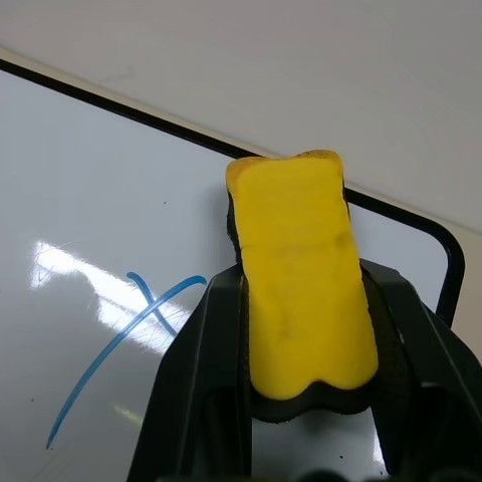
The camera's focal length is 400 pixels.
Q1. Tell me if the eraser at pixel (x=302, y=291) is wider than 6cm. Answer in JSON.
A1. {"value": false}

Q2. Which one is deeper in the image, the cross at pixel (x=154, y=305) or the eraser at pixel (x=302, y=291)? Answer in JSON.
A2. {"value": "cross"}

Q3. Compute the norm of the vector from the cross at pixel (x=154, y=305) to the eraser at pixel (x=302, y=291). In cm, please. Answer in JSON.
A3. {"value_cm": 5.4}

